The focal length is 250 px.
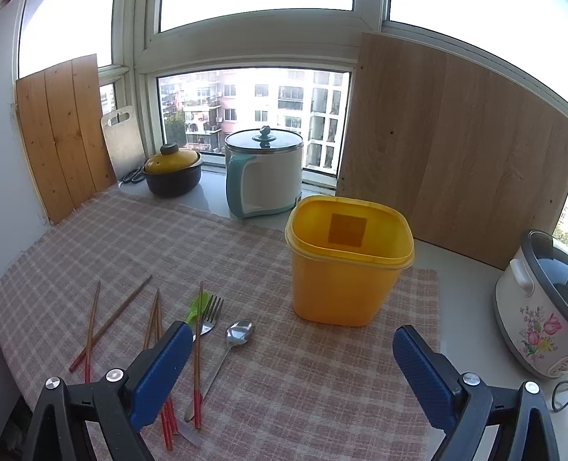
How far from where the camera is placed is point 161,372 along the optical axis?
2.91 inches

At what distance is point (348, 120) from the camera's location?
468 millimetres

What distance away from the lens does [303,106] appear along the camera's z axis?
23.67 inches

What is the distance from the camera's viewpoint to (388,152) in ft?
1.510

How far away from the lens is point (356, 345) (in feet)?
0.994

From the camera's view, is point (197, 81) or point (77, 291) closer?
point (77, 291)

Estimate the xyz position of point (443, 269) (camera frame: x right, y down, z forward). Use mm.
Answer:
(318, 72, 428)

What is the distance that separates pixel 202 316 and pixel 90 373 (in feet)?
0.655

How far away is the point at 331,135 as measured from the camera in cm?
61.7

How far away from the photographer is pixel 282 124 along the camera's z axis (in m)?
0.651

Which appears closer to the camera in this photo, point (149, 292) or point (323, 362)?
point (323, 362)

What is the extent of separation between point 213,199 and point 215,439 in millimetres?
509

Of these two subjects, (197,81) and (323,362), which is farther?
(197,81)

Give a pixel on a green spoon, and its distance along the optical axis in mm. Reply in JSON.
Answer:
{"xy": [195, 306], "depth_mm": 343}

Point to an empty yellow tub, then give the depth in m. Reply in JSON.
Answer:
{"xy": [348, 265], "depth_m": 0.244}

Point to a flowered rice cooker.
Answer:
(551,306)

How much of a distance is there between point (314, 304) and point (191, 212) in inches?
14.52

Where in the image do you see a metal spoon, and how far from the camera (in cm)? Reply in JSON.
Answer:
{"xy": [239, 333], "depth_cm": 31.1}

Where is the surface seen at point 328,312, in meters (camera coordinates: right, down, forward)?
(0.057, 0.104, 0.309)

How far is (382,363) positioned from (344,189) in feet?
1.198

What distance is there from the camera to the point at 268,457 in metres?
0.184
